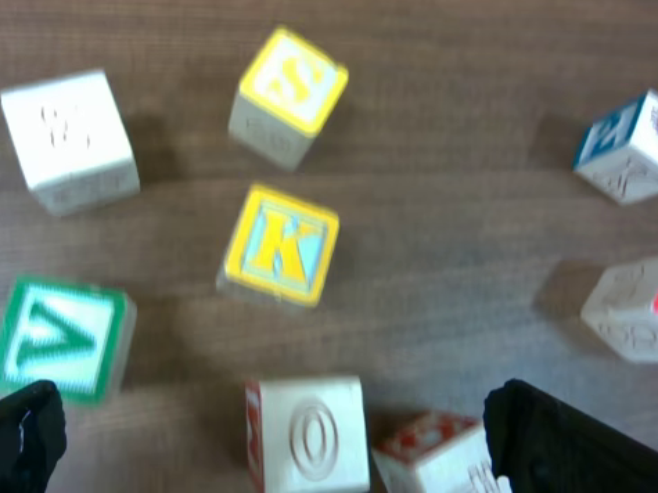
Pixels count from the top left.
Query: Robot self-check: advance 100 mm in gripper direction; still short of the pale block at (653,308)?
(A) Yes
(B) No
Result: B
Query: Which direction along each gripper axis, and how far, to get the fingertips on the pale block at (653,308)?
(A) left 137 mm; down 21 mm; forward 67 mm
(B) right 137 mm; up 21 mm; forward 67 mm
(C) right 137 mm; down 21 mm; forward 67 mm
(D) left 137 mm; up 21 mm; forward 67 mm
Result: C
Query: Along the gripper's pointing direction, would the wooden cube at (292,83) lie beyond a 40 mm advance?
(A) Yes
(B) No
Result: A
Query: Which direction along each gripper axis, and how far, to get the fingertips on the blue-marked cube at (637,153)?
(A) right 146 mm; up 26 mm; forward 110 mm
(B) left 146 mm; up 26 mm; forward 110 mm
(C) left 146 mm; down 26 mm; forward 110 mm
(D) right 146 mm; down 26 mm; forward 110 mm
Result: A
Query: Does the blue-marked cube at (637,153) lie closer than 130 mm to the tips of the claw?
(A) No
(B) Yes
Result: A
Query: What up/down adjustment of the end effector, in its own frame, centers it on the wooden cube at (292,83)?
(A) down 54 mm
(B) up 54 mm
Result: B
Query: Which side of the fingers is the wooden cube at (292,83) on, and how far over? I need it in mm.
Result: Right 4 mm.
